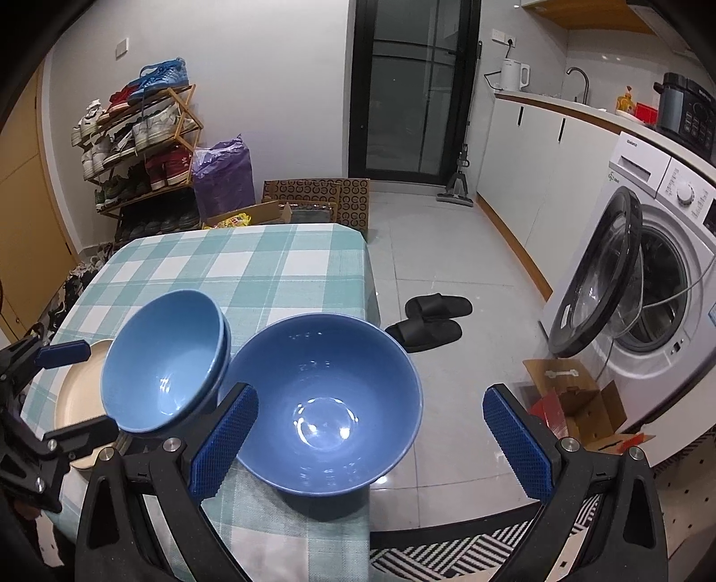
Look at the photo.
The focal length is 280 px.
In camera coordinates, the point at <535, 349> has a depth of 0.916 m.
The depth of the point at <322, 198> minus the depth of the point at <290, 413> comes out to 0.885 m.
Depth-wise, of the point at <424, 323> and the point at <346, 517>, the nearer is the point at <346, 517>.
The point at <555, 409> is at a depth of 0.517 m.
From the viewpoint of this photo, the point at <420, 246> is 1.349 m away.
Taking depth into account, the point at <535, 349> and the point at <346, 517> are 0.971 m apart.
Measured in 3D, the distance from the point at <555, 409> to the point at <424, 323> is 0.519 m.
